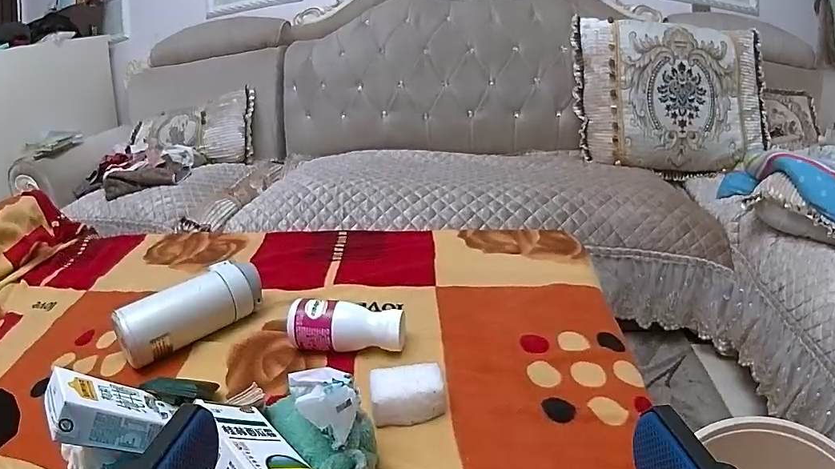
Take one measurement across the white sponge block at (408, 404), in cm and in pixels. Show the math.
Physical size ≈ 4.9 cm
Edge pixels: (404, 365), (411, 426)
Apparent size = sqrt((411 - 404)^2 + (426 - 365)^2) = 61 px
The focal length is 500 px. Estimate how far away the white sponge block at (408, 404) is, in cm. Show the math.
Depth = focal length * physical size / apparent size = 500 * 4.9 / 61 = 40.2 cm
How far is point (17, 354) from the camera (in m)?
0.466
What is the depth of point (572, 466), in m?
0.324
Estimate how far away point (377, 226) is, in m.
1.270
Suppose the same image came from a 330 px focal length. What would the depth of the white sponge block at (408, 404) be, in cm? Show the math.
Depth = focal length * physical size / apparent size = 330 * 4.9 / 61 = 26.5 cm
